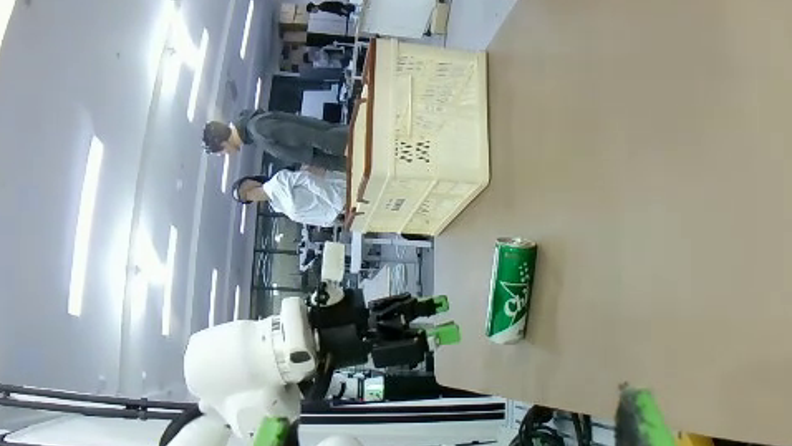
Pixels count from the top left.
**Question:** Tell me the width of the can in the real world. Roughly is fine.
**Answer:** ~5 centimetres.

**Question:** For this image, determine the depth of the basket. Roughly is fine.
**Answer:** ~94 centimetres.

**Question:** Need the can's length. Roughly is fine.
**Answer:** ~15 centimetres.

**Question:** Depth estimate for the can, please. Roughly is fine.
**Answer:** ~77 centimetres.

